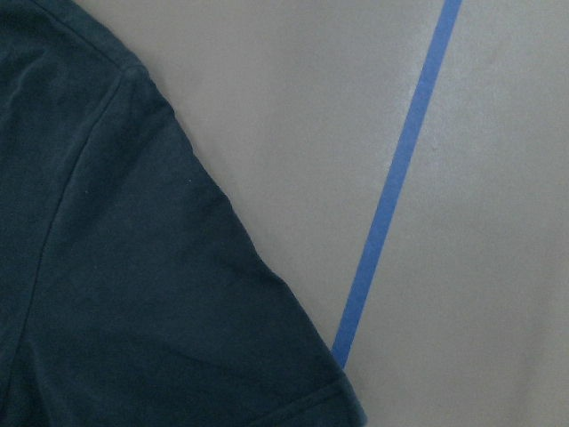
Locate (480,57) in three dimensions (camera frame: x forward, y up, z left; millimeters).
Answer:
(255, 96, -121)

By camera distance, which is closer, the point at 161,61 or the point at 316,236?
the point at 316,236

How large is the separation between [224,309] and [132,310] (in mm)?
53

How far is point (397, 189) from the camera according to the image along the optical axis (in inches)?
9.62

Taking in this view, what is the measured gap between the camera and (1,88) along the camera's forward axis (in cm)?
26.4

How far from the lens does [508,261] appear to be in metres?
0.23

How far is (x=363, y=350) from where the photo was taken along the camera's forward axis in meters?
0.23

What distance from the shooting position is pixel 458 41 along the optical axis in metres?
0.26

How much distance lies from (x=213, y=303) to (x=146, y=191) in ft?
0.26

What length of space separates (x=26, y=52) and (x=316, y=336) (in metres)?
0.26

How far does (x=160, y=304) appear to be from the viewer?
0.24m

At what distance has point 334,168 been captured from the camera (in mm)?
249

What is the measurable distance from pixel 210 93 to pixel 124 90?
5.2cm

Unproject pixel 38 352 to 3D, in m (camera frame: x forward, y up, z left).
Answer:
(0.231, -0.079, 0.139)

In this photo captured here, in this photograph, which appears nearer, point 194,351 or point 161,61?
point 194,351

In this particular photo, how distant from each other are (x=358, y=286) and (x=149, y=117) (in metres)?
0.16

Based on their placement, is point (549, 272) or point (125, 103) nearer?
point (549, 272)

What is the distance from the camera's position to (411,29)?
26.1 centimetres

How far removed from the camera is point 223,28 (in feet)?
0.88

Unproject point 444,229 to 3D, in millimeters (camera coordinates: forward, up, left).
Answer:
(239, -10, -92)

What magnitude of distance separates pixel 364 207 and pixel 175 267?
11.7 centimetres
